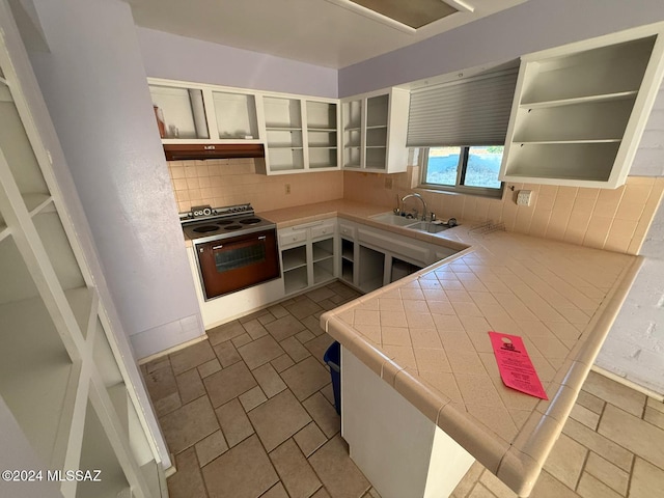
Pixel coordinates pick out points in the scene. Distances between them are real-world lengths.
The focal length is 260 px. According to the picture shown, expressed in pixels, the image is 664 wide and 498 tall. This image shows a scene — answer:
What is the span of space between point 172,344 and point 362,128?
271 cm

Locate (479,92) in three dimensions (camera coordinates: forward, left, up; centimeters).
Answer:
(209, -117, 123)

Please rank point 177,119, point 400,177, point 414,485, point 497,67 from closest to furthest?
point 414,485
point 497,67
point 177,119
point 400,177

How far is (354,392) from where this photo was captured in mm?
1220

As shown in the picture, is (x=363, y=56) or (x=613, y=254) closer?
(x=613, y=254)

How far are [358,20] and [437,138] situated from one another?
1141mm

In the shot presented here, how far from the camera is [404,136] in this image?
2652 mm

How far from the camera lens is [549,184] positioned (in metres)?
1.68

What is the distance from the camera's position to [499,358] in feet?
2.90

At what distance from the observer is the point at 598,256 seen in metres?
1.63

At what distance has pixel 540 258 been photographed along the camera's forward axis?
161 centimetres

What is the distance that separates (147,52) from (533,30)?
2.65 meters

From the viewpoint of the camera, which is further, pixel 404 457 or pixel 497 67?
pixel 497 67

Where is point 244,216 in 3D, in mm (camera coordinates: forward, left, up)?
(2783, 922, 344)

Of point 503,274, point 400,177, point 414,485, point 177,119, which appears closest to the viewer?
point 414,485

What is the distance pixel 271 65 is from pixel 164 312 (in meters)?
2.42

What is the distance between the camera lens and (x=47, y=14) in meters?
1.39

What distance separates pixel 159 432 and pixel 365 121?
2.90 metres

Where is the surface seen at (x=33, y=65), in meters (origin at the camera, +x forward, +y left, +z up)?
(1.41, 1.59, 0.97)

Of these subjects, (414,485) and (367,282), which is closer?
(414,485)

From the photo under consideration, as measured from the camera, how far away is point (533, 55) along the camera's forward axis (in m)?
1.62

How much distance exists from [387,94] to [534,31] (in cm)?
116

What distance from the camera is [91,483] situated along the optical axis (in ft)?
2.79
